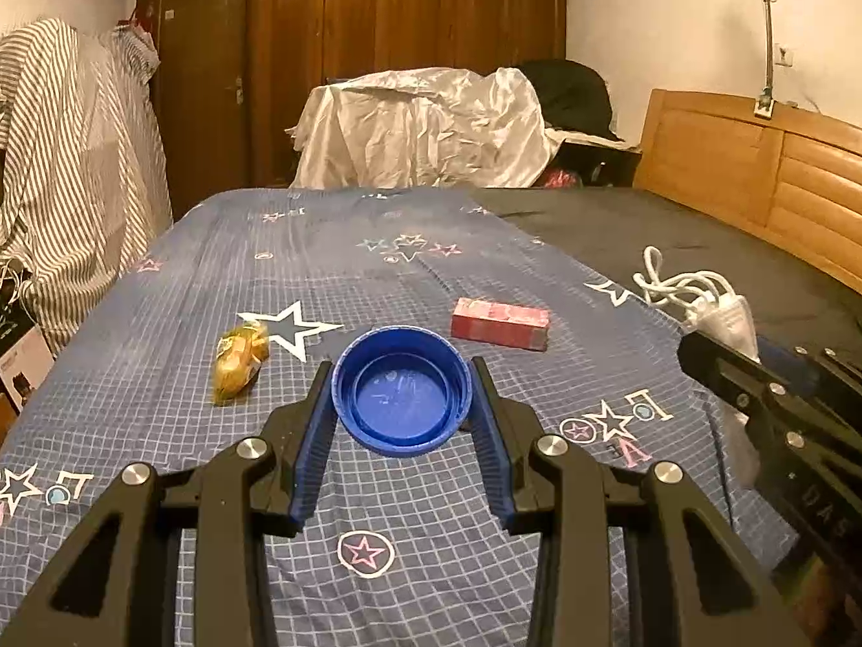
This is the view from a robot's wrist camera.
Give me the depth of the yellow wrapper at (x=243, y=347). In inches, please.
15.4in.
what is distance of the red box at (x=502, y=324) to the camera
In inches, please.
19.3in.
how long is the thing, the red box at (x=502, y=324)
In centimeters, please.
12.4cm.
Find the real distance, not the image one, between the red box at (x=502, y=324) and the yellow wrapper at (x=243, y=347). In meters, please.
0.310m.
